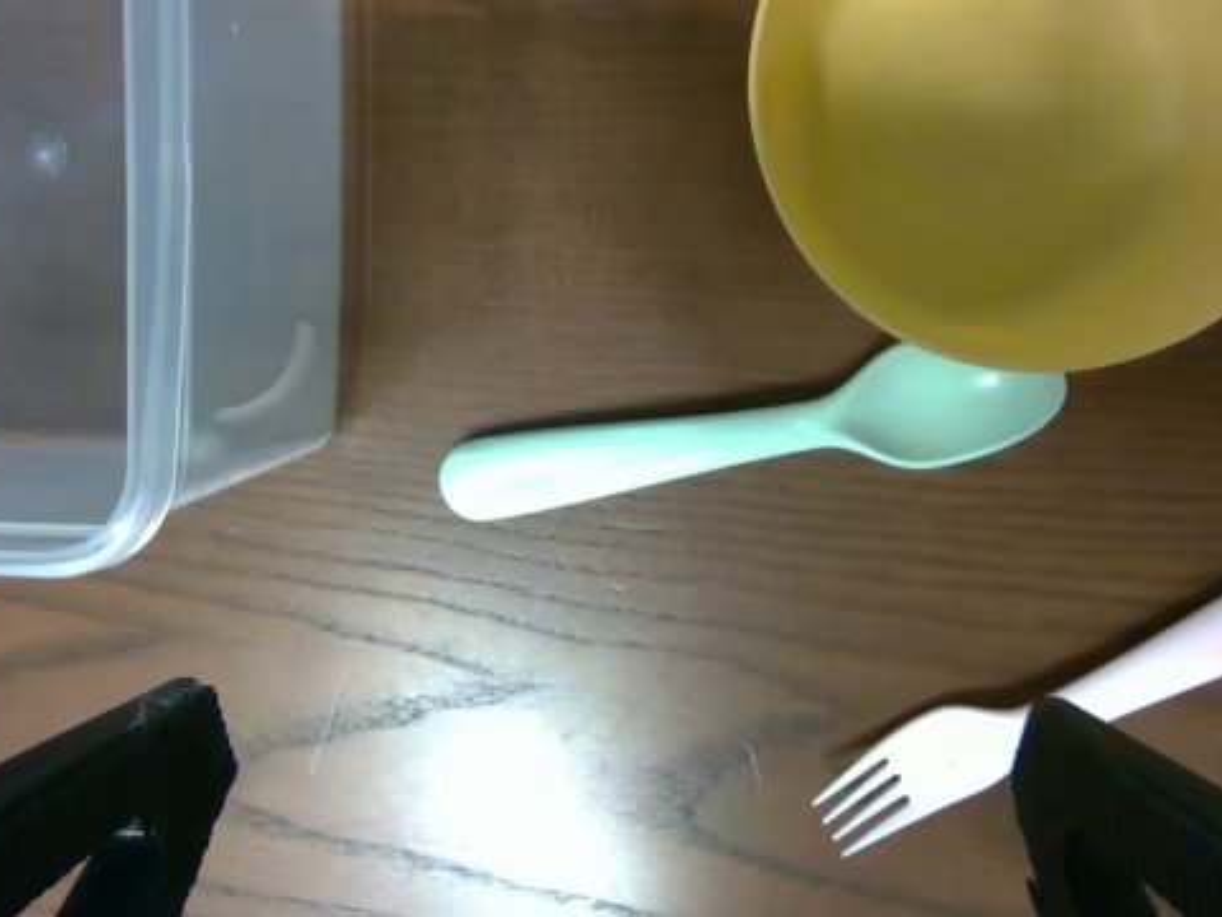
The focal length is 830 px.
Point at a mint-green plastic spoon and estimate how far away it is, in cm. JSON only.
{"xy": [742, 447], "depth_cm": 21.6}
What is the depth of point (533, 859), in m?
0.24
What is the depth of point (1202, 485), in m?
0.21
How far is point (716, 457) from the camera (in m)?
0.22
